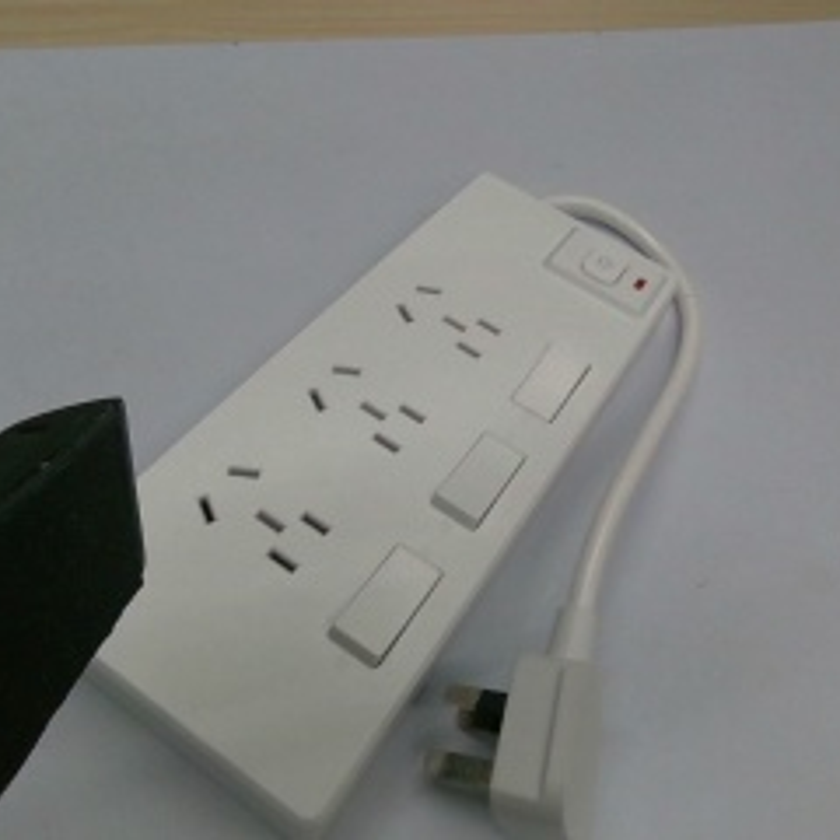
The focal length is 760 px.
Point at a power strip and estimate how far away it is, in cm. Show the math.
Pixel: (337, 505)
Edges: (231, 392), (494, 564)
Apparent size = √((494 − 231)² + (564 − 392)²) = 314 px
Physical size ≈ 8.5 cm
Distance from the camera = focal length × physical size / apparent size = 760 × 8.5 / 314 = 20.6 cm
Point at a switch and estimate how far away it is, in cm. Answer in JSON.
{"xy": [477, 481], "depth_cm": 20.4}
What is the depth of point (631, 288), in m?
0.261
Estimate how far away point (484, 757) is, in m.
0.188
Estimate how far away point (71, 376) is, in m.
0.232
